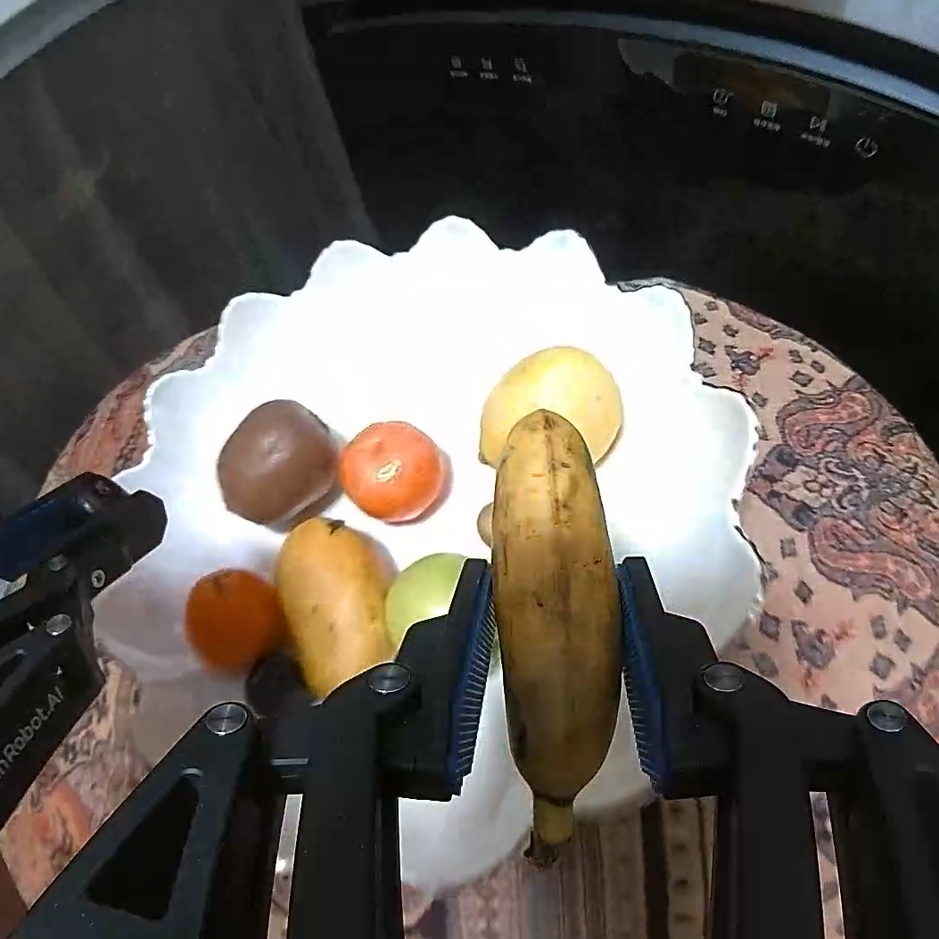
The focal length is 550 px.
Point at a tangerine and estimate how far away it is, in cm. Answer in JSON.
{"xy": [391, 470], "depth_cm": 22.4}
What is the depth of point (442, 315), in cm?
27.3
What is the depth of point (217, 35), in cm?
31.7
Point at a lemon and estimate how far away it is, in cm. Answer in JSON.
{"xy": [545, 378], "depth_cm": 21.5}
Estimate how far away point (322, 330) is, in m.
0.270
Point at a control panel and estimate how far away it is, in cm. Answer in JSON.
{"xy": [767, 119], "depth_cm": 24.6}
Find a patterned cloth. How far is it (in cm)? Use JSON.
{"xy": [856, 492], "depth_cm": 23.4}
